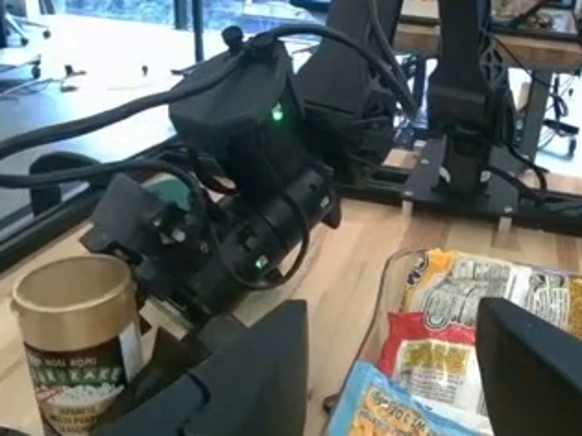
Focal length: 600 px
Q: Suppose a toy car drives from the cup straight to the photo's left side. Does it have to cross the middle of the photo?
A: no
Q: Moving sideways at a steady speed, the cup would exit the picture quickest by heading which way, right or left?
A: left
